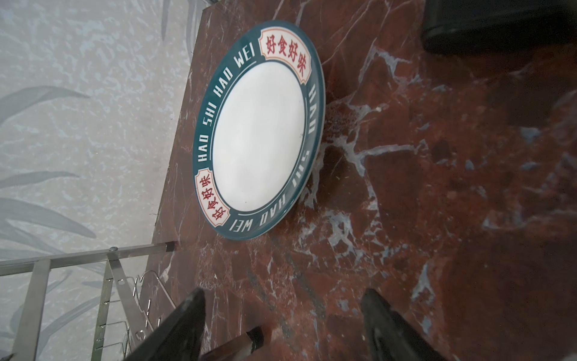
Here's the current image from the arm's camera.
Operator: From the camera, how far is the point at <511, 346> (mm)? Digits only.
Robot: 89
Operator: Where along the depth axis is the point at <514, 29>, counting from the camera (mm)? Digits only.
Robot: 86
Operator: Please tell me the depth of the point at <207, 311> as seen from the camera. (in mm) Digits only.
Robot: 256
